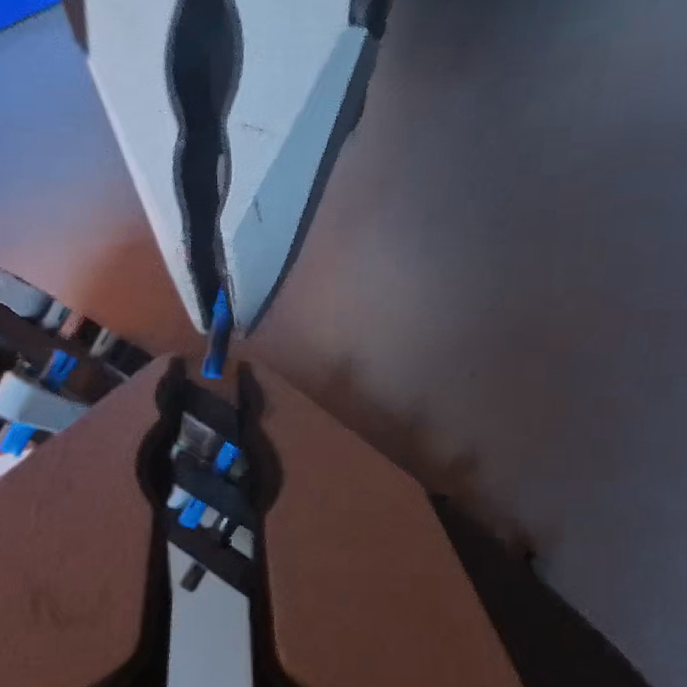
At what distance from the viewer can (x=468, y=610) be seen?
7.9cm

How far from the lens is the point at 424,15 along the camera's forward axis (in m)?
0.23

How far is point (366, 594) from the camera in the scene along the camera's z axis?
0.08 meters

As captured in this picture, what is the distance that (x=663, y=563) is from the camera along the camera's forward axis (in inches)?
6.30

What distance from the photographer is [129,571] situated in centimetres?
7.6

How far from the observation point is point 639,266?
18.4 cm

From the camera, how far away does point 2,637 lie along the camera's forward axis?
0.07 metres

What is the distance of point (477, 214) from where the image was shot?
202mm
